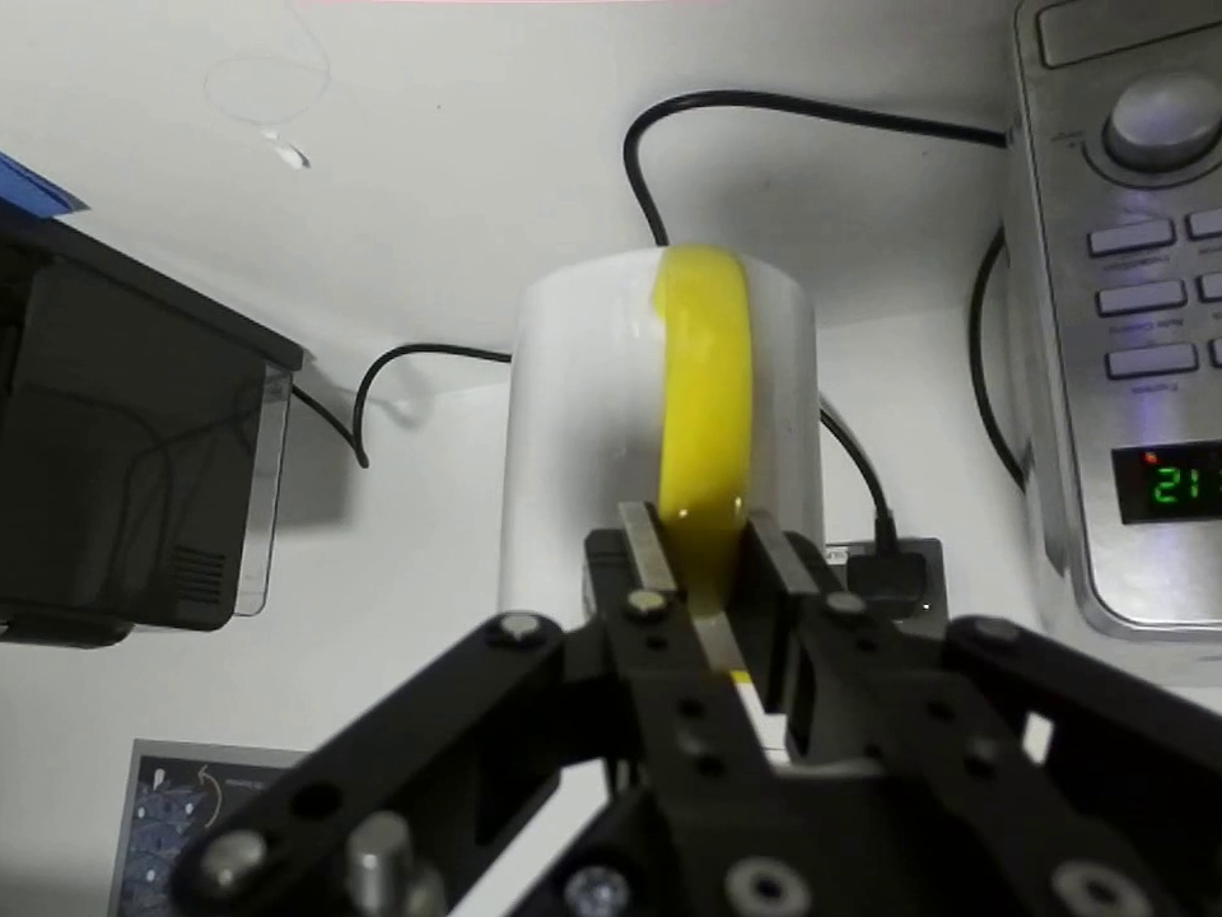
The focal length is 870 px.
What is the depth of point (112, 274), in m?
0.579
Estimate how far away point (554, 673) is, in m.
0.117
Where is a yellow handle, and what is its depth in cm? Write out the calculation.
Position in the image: (704, 398)
Edge pixels: (701, 246), (708, 610)
Size in the image = sqrt((708 - 701)**2 + (610 - 246)**2) = 364 px
Real size ~ 7.2 cm
Distance = focal length * real size / size in the image = 870 * 7.2 / 364 = 17.2 cm
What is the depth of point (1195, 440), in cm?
26.5
